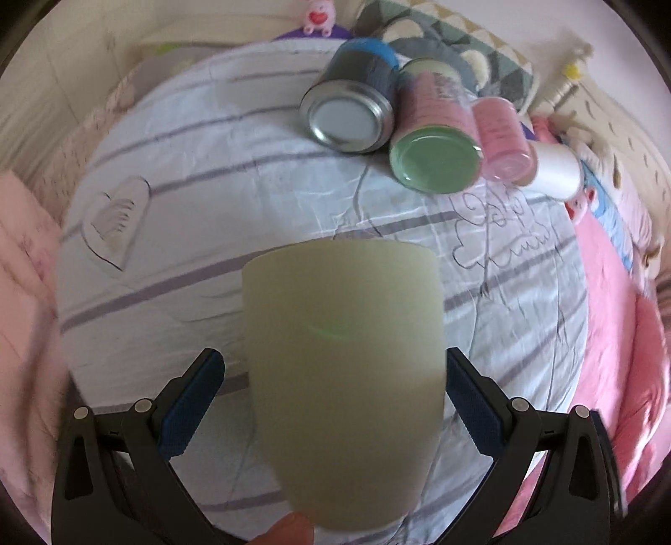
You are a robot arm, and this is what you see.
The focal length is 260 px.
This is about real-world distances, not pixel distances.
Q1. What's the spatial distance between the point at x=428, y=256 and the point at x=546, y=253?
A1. approximately 218 mm

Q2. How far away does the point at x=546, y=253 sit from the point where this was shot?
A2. approximately 193 mm

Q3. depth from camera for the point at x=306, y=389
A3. approximately 67 mm

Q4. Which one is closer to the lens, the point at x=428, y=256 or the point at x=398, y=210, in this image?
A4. the point at x=428, y=256

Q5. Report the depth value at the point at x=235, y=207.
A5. approximately 145 mm

